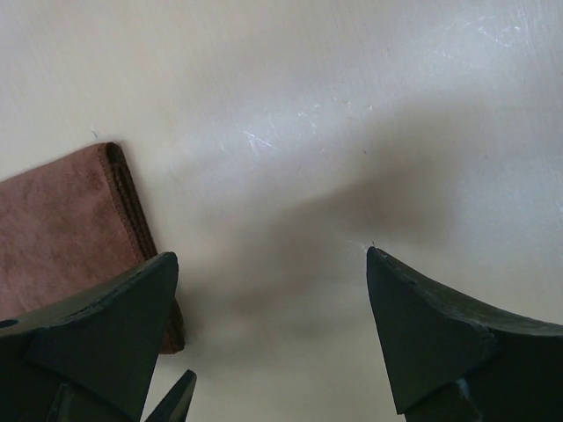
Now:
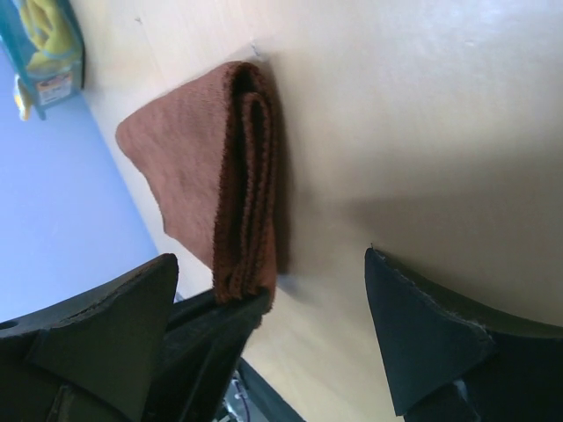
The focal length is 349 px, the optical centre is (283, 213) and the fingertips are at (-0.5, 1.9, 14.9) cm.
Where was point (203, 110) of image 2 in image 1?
[64, 182]
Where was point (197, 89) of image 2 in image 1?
[56, 167]
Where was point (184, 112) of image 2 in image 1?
[33, 190]
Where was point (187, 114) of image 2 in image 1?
[38, 190]
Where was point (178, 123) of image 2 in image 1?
[21, 202]
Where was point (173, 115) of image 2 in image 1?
[16, 195]
